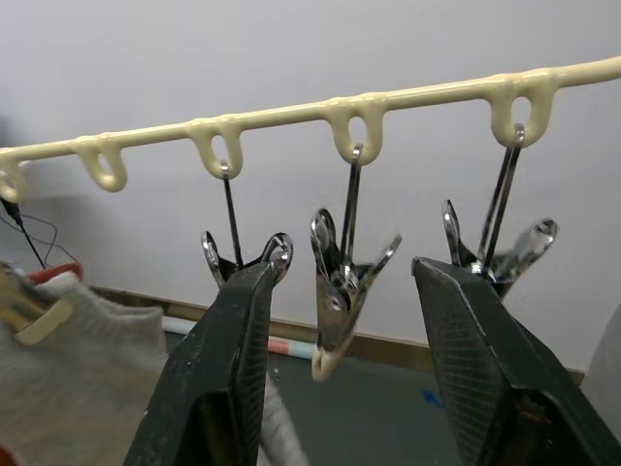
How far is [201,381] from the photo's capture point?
6.1 centimetres

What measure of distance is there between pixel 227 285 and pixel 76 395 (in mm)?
145

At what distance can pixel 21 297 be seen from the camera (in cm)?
15.5

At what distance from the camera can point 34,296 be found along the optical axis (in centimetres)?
15.6

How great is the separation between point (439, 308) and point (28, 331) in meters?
0.163

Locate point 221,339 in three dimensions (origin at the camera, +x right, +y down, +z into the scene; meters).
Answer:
(-0.016, 0.020, 0.068)

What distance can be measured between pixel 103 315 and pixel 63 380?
32 mm

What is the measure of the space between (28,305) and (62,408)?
53 millimetres

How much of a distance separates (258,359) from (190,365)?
16 millimetres

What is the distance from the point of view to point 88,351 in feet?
0.576

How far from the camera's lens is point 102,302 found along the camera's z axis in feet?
0.585

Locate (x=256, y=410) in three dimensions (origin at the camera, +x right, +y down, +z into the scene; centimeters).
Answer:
(-1.0, 3.5, 7.2)

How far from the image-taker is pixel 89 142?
21.4 cm

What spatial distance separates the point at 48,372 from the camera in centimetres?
16.3

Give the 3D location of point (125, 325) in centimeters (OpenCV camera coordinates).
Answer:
(-9.0, 4.7, 18.3)

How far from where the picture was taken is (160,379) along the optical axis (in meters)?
0.063

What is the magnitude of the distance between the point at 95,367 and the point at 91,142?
0.122 meters

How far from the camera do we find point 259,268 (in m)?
0.094
